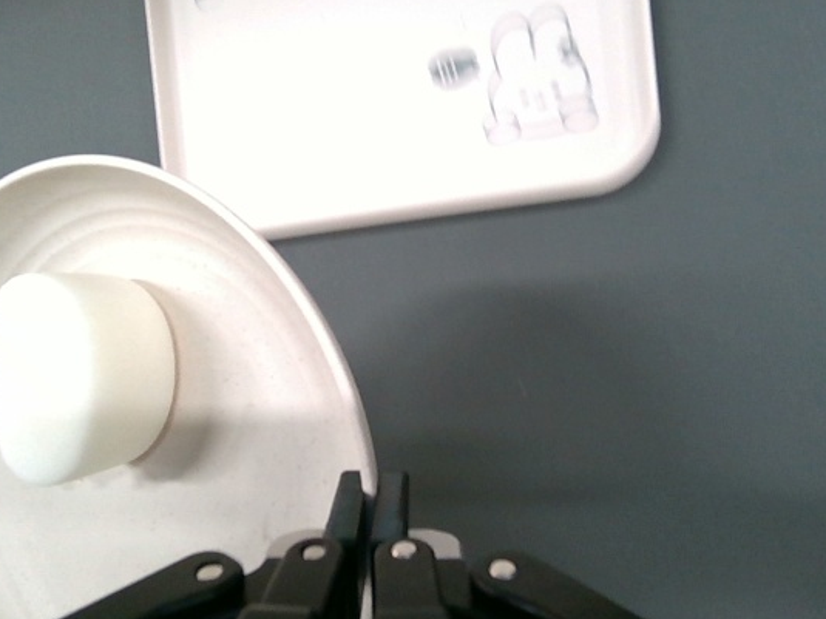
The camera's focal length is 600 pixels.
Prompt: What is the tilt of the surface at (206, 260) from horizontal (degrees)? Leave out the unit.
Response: 8

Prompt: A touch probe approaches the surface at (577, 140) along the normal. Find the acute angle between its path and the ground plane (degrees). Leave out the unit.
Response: 87

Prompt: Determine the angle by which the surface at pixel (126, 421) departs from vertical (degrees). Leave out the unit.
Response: 10

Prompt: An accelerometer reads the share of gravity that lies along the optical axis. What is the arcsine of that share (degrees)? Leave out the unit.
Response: 72

